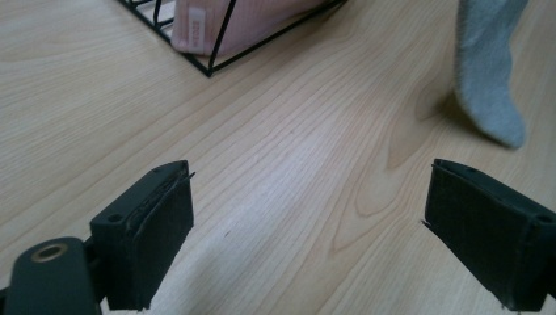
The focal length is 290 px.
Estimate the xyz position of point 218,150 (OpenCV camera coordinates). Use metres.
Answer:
(-0.037, -0.005, 0.176)

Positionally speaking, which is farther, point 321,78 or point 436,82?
point 436,82

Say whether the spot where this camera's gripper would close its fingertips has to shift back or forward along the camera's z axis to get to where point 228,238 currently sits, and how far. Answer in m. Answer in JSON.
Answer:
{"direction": "forward", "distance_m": 0.037}

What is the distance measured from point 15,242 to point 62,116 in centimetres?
7.5

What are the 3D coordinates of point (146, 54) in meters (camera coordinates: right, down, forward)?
(-0.097, -0.076, 0.207)

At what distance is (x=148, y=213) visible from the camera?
0.07 m

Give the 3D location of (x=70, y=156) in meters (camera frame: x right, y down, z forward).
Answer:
(-0.117, 0.000, 0.159)

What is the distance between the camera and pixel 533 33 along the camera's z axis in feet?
1.05

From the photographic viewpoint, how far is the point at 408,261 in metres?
0.16

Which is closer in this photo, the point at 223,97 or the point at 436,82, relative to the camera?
the point at 223,97

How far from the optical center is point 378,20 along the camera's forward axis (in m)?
0.28

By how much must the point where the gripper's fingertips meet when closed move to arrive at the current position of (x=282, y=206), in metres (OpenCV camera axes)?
(-0.007, 0.021, 0.051)

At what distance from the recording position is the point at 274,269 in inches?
5.75

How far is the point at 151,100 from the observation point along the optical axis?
0.19 m

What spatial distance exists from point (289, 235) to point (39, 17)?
239mm

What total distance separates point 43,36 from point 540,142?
385 millimetres

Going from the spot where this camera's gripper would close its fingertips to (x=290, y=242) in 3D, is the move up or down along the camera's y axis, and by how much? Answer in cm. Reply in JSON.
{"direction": "down", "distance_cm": 3.8}

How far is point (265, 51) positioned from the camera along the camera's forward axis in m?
0.23

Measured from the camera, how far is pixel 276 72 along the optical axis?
21.9 cm

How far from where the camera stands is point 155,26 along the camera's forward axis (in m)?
0.22

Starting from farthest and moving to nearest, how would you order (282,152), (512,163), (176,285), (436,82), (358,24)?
(358,24) → (436,82) → (512,163) → (282,152) → (176,285)

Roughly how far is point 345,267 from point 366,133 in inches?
3.75

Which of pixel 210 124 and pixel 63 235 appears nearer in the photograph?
pixel 63 235

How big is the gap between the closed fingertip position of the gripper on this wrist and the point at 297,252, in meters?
0.06

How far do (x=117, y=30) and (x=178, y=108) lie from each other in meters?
0.09

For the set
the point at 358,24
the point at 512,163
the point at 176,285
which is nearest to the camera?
the point at 176,285
